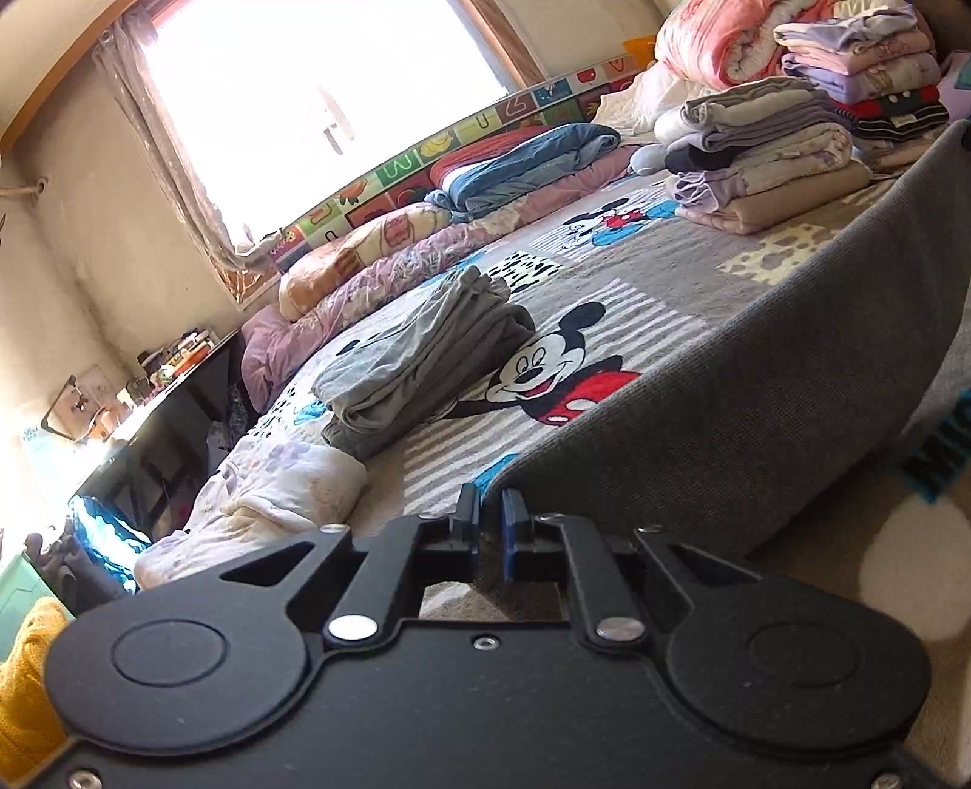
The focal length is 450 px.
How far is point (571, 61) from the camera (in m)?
1.465
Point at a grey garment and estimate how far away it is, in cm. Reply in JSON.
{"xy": [399, 376], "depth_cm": 45.2}
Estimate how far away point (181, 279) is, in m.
1.548
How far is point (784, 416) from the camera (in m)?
0.134
